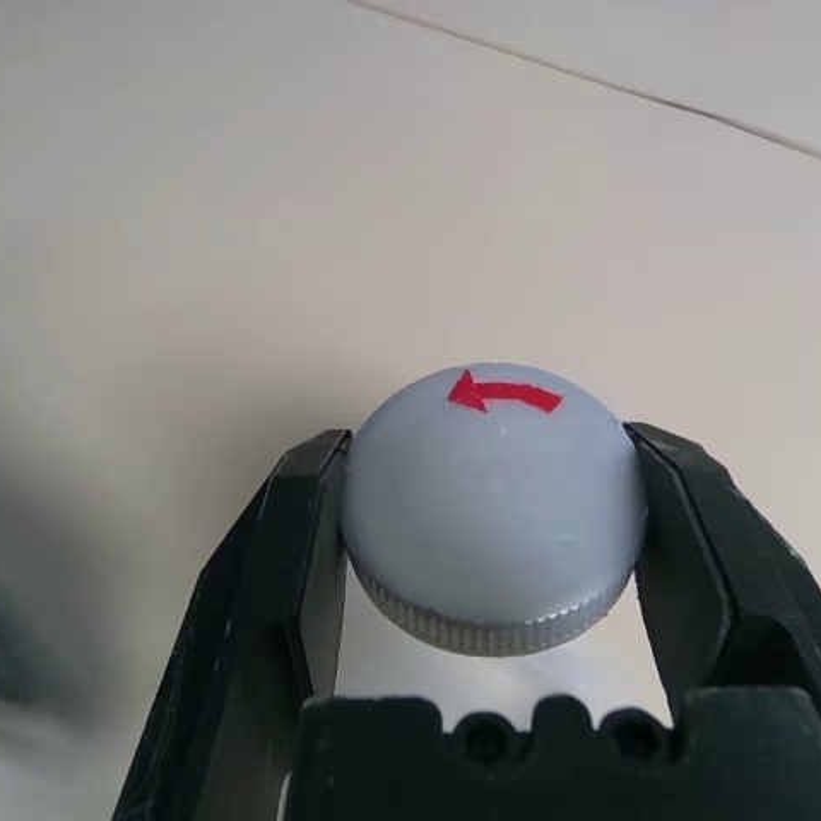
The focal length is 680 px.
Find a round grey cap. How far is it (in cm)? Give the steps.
Position in the image: (495, 505)
Endpoints: (342, 509), (647, 509)
Span in the image = 647 - 342 = 305 px
Physical span ≈ 5.0 cm
Distance from the camera = focal length · physical span / span in the image = 680 · 5.0 / 305 = 11.1 cm
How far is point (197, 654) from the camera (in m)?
0.07
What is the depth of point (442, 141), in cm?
37.7
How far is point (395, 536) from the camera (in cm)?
10.5
